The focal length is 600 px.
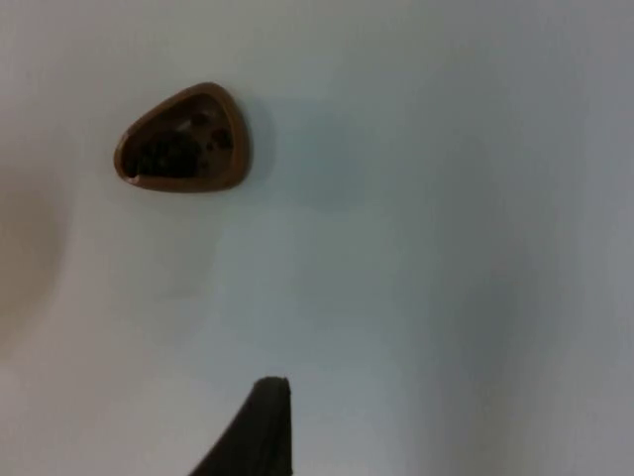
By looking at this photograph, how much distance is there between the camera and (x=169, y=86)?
17.32 inches

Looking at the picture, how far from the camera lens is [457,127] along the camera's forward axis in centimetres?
41.1

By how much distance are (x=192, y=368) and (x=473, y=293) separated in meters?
0.193

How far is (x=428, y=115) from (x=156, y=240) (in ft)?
0.681

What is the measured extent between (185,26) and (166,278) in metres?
0.186

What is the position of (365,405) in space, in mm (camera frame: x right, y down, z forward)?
(32, 97, 391)

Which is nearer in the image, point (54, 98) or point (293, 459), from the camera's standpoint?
point (293, 459)

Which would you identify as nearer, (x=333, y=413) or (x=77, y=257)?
(x=333, y=413)

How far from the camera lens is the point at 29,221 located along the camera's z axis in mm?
436

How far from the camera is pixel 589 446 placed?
0.372 meters

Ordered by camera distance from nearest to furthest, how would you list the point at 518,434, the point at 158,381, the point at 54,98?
the point at 518,434, the point at 158,381, the point at 54,98

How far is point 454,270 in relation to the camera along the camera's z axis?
1.302 ft

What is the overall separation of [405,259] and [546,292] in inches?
3.58

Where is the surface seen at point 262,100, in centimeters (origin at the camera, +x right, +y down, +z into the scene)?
(-3.8, -11.0, 43.0)

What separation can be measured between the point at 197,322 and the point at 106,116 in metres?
0.166

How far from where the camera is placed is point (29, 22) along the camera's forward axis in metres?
0.461

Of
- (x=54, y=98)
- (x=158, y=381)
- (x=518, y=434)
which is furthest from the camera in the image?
(x=54, y=98)

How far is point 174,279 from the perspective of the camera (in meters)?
0.418

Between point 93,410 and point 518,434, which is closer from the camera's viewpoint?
point 518,434

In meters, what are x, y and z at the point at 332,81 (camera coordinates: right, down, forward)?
(0.012, -0.122, 0.427)

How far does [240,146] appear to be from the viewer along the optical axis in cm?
39.6

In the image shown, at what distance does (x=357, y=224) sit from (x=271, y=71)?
0.127m

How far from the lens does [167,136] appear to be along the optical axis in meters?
0.412
